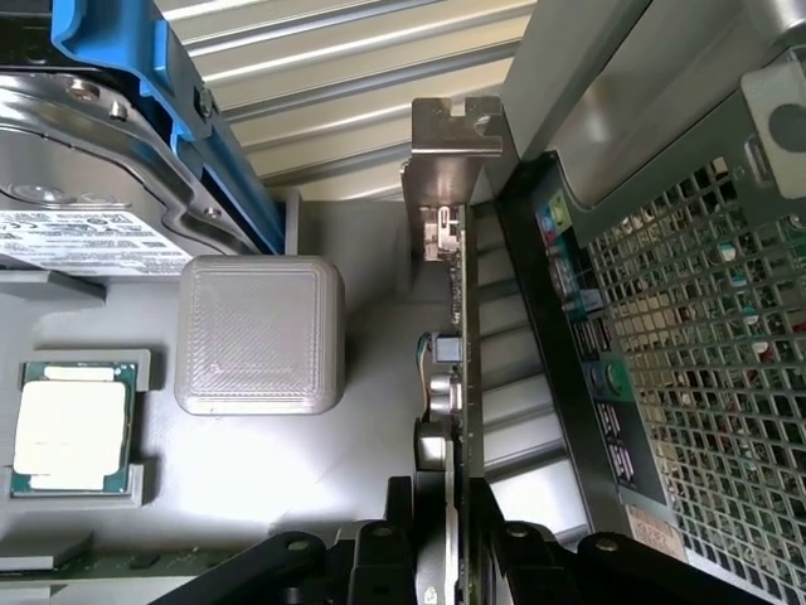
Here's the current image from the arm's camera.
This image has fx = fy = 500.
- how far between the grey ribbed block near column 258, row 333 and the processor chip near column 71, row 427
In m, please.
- Just about 0.170 m.
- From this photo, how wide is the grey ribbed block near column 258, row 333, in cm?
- Just about 2.8 cm.
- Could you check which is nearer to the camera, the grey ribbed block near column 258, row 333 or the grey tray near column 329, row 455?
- That would be the grey ribbed block.
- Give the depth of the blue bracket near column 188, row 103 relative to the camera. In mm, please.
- Depth: 95 mm.
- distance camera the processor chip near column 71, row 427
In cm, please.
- 20.0 cm or so.
